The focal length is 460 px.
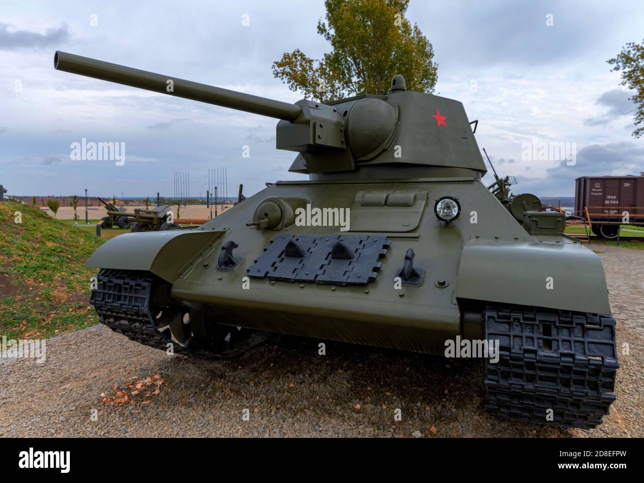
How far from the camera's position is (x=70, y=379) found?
213 inches

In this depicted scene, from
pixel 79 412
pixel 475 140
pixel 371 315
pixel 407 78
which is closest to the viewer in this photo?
pixel 371 315

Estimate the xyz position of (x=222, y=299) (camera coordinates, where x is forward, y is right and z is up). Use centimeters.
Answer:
(432, -94, -55)

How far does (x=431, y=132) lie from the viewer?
18.9 ft

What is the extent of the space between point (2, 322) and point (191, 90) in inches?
224

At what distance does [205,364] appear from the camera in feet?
18.7

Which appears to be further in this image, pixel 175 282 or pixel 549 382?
pixel 175 282

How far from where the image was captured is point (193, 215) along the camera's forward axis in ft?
116

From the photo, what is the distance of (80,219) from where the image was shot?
3116 centimetres

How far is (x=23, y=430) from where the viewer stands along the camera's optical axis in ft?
13.7

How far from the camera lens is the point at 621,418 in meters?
4.39

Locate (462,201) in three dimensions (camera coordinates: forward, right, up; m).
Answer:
(4.69, 1.45, 0.42)

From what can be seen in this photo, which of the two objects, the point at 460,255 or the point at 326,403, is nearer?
the point at 460,255

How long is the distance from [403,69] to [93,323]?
14237 millimetres

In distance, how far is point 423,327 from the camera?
3.46 meters

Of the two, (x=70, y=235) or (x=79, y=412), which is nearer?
(x=79, y=412)

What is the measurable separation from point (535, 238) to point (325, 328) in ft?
7.43

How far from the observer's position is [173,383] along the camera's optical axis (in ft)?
16.9

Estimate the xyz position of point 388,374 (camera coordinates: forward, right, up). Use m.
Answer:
(5.40, 0.79, -1.58)

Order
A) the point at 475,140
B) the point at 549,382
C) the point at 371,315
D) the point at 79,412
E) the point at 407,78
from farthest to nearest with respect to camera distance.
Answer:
the point at 407,78 > the point at 475,140 > the point at 79,412 > the point at 371,315 > the point at 549,382

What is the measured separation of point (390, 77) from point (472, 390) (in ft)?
48.7

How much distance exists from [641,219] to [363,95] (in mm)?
23141

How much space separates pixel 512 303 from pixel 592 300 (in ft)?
1.60
